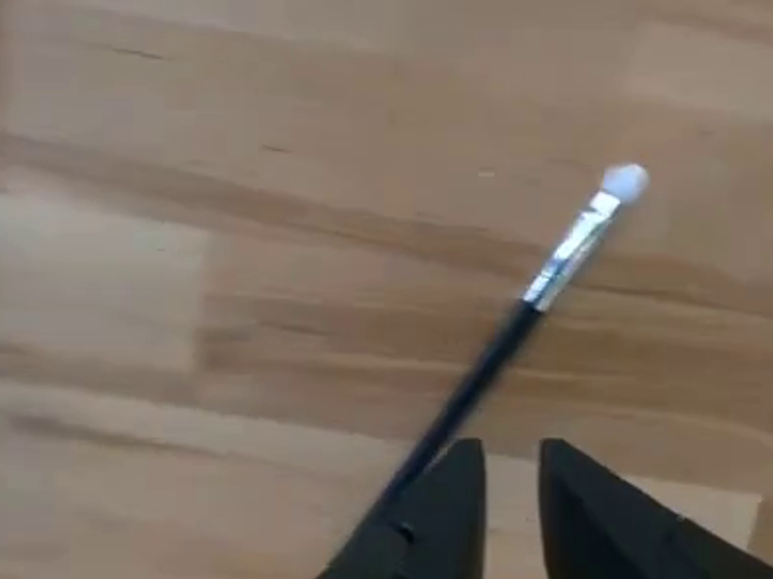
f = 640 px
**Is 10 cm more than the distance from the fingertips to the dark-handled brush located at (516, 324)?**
Yes

